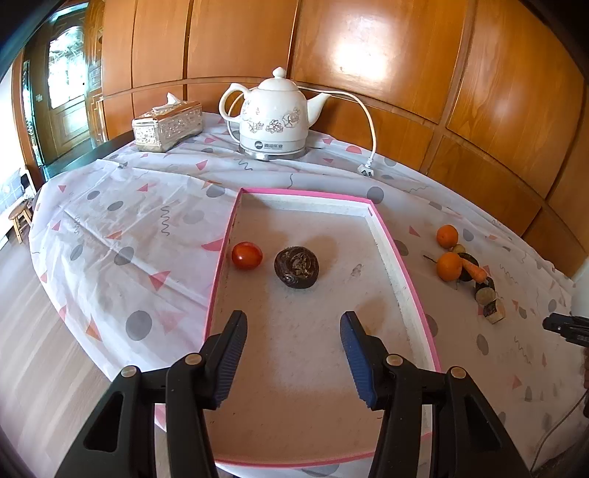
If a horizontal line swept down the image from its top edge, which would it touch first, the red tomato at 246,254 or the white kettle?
the white kettle

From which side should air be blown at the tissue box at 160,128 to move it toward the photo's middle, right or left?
left

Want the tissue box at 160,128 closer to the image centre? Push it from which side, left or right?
left

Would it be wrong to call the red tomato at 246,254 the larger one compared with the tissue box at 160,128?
yes

